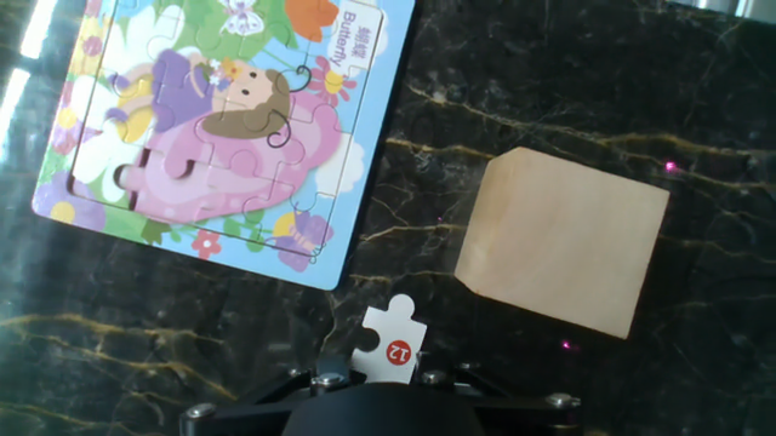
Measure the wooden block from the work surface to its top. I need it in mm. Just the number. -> 61
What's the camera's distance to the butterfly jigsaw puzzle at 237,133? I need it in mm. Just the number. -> 259
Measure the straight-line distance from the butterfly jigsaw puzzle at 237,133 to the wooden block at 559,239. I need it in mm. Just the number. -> 154
